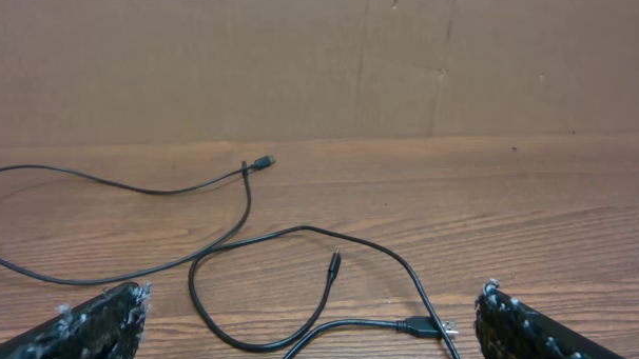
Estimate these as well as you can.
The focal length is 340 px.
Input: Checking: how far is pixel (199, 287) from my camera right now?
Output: 31.2 cm
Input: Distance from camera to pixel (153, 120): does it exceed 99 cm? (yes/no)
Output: No
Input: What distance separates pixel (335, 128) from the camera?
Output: 62.5 cm
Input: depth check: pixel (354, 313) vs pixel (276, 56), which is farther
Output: Pixel (276, 56)
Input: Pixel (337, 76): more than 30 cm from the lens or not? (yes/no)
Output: Yes
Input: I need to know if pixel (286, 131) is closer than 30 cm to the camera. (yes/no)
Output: No
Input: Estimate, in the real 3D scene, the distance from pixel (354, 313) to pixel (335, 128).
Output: 39.0 cm
